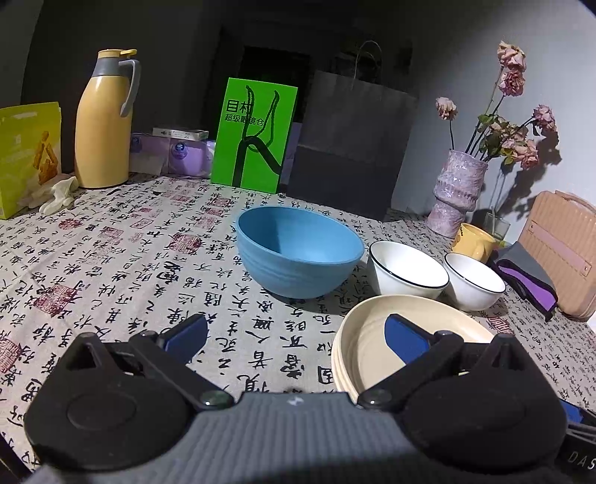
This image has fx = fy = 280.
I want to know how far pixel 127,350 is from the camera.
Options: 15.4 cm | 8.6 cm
8.6 cm
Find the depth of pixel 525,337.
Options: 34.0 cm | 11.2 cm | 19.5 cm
34.0 cm
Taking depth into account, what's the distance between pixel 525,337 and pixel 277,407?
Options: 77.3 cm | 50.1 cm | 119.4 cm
50.1 cm
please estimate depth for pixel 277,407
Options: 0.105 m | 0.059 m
0.059 m
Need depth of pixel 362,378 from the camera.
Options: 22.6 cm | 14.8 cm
22.6 cm
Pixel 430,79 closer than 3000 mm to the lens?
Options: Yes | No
Yes
